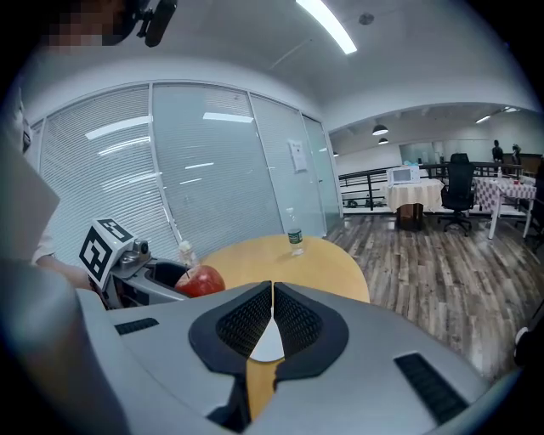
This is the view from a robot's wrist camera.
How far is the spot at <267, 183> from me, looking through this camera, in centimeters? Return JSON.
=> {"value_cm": 142.7}
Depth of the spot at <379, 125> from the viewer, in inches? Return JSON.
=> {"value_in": 103.8}
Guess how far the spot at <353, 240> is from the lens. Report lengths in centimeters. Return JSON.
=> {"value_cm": 190.2}
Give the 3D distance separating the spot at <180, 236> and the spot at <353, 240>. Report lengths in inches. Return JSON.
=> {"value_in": 90.1}
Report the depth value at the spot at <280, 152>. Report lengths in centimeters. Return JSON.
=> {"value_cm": 154.8}
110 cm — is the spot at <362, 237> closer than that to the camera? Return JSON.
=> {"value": false}
